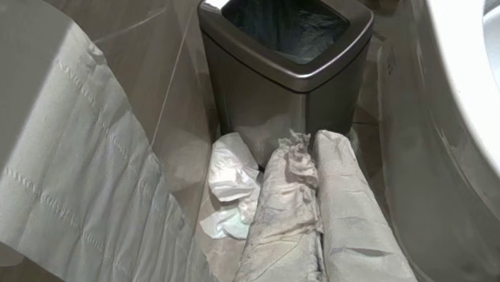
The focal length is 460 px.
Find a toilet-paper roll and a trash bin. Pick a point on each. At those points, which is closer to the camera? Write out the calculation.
Toilet-paper roll: pixel (13, 161), depth: about 17.9 cm
Trash bin: pixel (284, 26), depth: about 76.3 cm
Depths: 17.9 < 76.3
Closer: toilet-paper roll
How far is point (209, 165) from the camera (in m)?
0.890
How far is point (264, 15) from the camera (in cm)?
74.6
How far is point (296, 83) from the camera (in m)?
0.616
